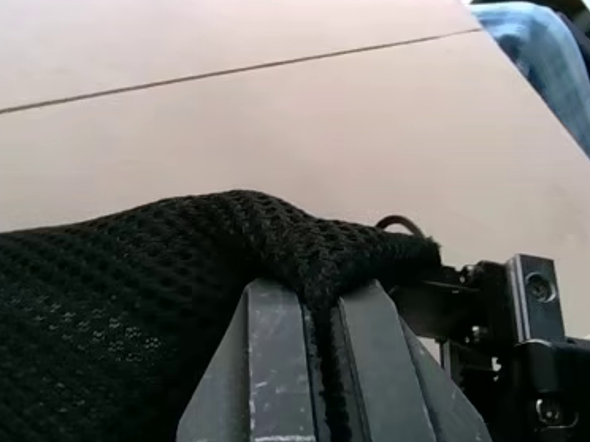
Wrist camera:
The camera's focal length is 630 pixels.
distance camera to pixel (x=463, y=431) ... 6.3 centimetres
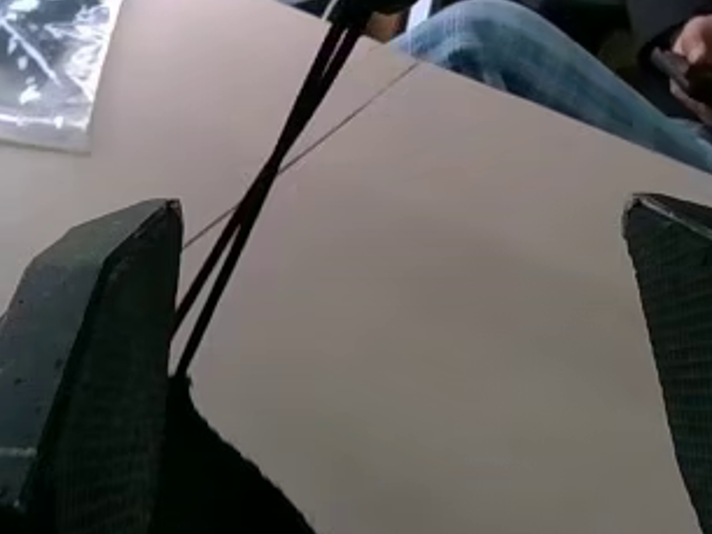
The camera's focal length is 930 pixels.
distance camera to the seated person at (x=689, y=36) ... 89.8 centimetres
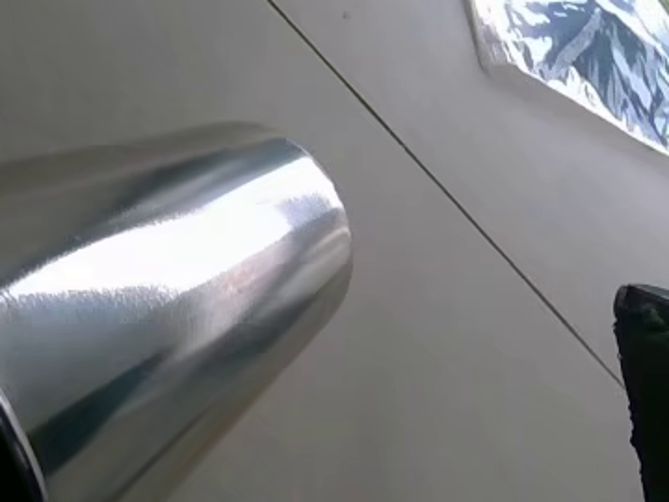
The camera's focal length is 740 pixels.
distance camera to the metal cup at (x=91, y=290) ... 8.4 centimetres
